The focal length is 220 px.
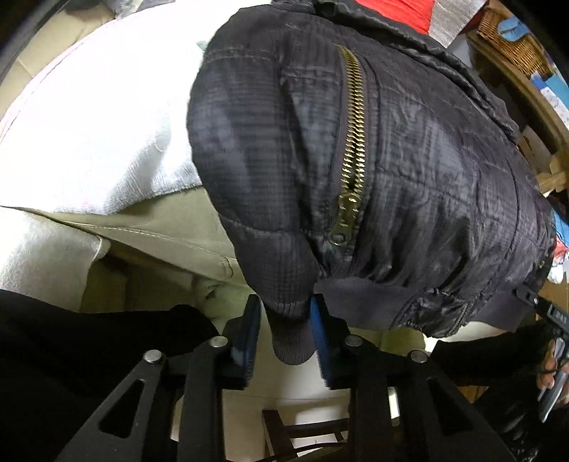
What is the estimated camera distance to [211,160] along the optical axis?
3.45 inches

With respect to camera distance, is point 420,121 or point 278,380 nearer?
point 420,121

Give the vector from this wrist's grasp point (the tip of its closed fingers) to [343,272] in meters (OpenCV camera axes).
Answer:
(0.039, -0.017, 0.007)

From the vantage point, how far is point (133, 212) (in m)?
0.137

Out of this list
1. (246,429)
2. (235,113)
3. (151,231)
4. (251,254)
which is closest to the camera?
(235,113)

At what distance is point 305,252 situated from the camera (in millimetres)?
109

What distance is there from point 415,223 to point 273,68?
0.376ft

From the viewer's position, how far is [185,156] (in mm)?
105

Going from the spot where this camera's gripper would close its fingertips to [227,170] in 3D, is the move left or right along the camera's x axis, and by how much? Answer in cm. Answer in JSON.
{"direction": "left", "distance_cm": 2.4}

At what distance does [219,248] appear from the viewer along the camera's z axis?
17.6 cm

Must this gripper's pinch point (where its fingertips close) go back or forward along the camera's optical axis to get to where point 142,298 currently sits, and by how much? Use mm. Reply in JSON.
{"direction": "forward", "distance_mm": 276}

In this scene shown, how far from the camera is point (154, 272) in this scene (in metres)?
0.427

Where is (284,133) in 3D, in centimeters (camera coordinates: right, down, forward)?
(0.1, -4.9, 8.8)

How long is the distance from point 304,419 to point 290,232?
0.627 meters

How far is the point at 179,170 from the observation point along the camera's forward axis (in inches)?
4.40

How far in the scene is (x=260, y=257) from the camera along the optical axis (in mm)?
104

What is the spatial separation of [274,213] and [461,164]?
118mm

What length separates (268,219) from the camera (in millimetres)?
96

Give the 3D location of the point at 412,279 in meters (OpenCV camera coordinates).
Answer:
(0.094, 0.025, 0.139)

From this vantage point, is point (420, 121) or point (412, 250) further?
point (412, 250)

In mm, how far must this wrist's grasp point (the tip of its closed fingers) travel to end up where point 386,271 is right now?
72

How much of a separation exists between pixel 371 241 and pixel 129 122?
0.523 ft

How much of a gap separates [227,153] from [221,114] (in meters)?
0.019

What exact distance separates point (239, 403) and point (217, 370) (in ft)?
1.784

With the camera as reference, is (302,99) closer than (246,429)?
Yes

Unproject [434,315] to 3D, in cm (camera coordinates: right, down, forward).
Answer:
(15.7, 7.3, 17.9)

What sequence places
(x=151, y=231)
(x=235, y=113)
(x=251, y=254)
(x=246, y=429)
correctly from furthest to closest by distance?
1. (x=246, y=429)
2. (x=151, y=231)
3. (x=251, y=254)
4. (x=235, y=113)
